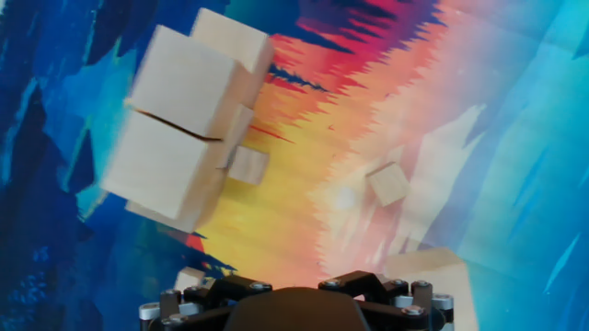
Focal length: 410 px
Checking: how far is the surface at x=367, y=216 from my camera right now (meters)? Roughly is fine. Approximately 0.41 meters.
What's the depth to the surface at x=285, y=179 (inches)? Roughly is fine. Around 16 inches.
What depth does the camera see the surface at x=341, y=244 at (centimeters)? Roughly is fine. 41 centimeters, roughly.
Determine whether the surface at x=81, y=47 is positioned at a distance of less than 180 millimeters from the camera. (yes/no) no
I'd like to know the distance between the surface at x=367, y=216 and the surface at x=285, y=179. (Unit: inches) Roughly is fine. It comes to 3 inches.
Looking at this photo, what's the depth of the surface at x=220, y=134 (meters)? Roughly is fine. About 0.33 meters.
